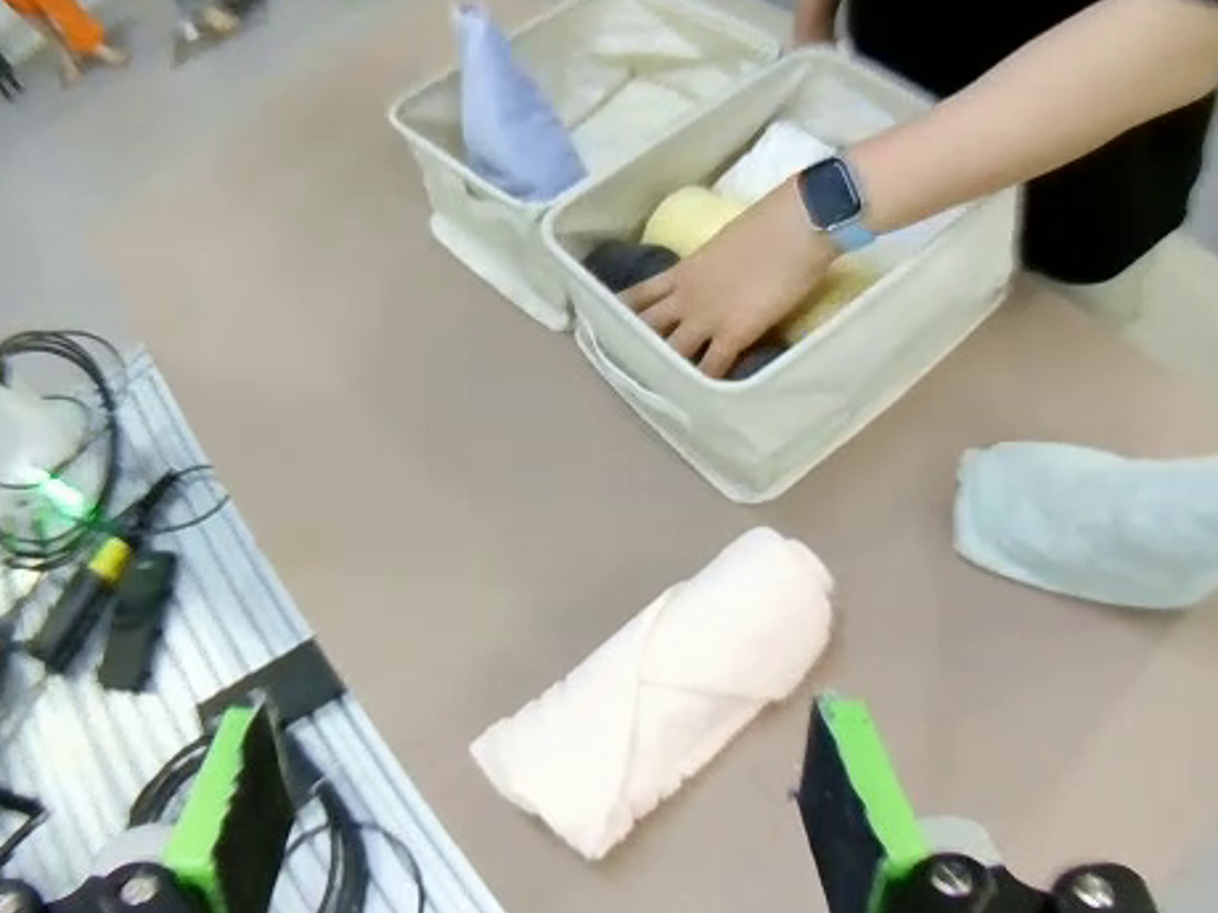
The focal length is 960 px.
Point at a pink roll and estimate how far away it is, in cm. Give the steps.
Pixel: (586, 758)
Edge pixels: (525, 808), (827, 572)
Apparent span = √((827 - 525)² + (808 - 572)²) = 383 px
True span ≈ 22.0 cm
Distance from the camera = focal length · true span / apparent span = 960 · 22.0 / 383 = 55.1 cm
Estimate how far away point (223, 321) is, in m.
0.89
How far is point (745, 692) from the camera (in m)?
0.53
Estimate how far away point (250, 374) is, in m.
0.84
